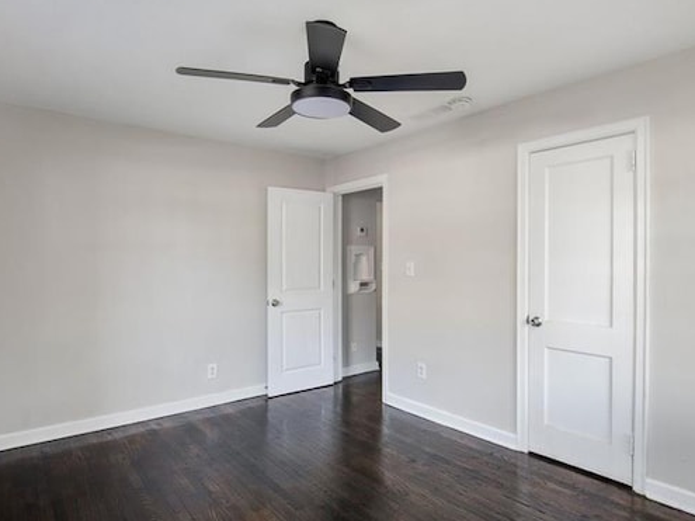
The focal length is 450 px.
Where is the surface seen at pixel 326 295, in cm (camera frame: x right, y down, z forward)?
(-23, 37, 473)

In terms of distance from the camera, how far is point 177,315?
3839mm

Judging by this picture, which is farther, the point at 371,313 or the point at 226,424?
the point at 371,313

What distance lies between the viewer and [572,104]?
2.93 meters

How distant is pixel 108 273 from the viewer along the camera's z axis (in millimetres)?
3470

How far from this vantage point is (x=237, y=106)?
3.18m

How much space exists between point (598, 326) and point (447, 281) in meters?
1.14

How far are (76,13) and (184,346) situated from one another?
270 centimetres

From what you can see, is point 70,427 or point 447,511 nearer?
point 447,511

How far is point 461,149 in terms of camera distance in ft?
11.8

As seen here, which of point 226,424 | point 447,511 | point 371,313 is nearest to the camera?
point 447,511

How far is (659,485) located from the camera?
2555 millimetres

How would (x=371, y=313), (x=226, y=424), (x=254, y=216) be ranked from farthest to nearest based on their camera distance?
(x=371, y=313), (x=254, y=216), (x=226, y=424)

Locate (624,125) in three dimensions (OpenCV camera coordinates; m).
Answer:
(1.59, -0.78, 2.69)

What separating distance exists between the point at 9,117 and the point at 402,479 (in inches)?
142

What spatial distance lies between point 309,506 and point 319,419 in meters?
1.31

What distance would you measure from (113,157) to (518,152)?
10.1ft

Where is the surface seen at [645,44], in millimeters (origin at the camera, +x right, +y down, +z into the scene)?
(1534, -1120, 2416)

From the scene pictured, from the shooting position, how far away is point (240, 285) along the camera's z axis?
425cm

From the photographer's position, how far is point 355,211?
5219 mm

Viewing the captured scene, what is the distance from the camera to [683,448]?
249 centimetres

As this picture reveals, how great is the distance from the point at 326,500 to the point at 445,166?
259cm
